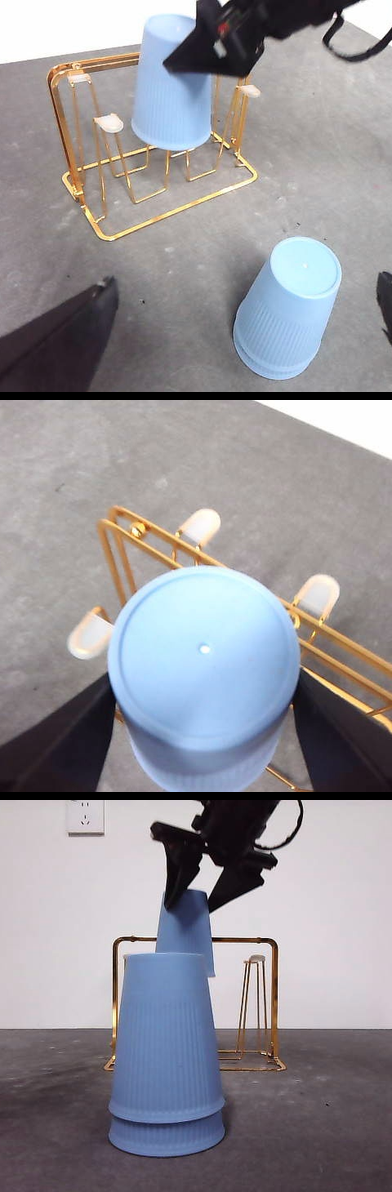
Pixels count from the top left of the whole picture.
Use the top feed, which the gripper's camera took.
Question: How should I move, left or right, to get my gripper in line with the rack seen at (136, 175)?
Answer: left

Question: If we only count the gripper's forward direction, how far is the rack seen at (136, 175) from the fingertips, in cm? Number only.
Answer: 37.4

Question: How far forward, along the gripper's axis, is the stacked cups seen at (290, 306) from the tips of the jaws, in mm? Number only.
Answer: 128

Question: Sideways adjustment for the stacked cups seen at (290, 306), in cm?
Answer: right 3.0

